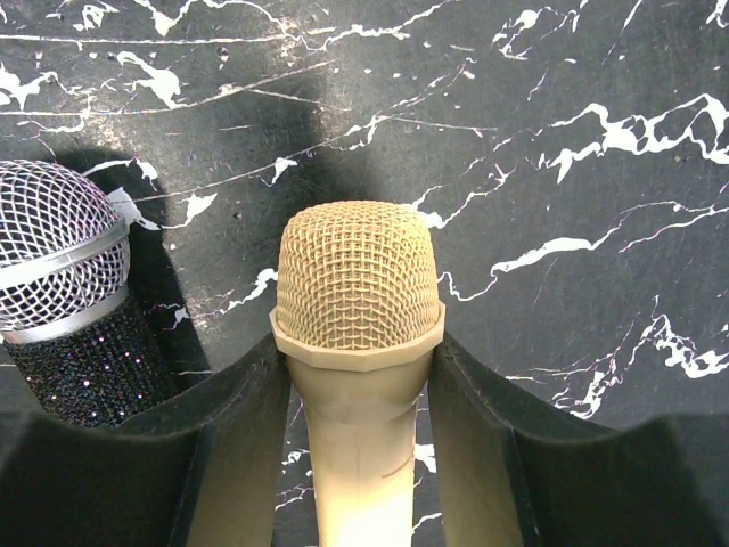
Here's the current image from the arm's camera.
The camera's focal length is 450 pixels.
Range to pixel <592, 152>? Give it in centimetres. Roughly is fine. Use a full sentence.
The estimated depth of pixel <592, 152> from the camera is 19 centimetres.
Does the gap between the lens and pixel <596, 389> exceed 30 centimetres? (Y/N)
N
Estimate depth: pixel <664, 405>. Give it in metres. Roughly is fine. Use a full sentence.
From where the picture was taken, pixel <664, 405> is about 0.25 metres away.
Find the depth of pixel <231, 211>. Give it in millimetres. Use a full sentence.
The camera is separated from pixel <231, 211> by 167 millimetres.
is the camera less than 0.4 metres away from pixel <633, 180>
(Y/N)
Y
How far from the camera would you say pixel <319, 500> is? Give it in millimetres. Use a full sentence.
Pixel <319, 500> is at a depth of 148 millimetres.
